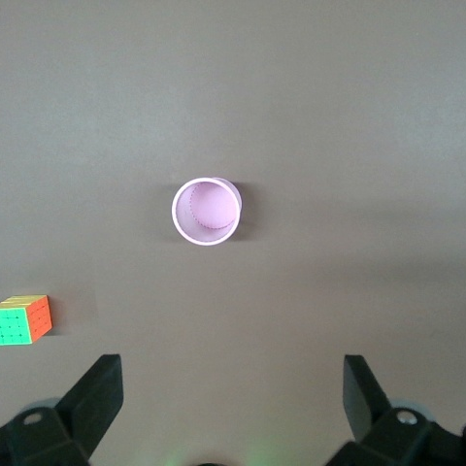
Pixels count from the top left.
How far apart sideways are the gripper tips and the pink cup, and in what direction?
From here, 6.6 cm left.

Forward gap along the approach axis between gripper tips and the pink cup?
42.6 cm ahead.

tell me up or down in the wrist image to point at the pink cup
Direction: up.

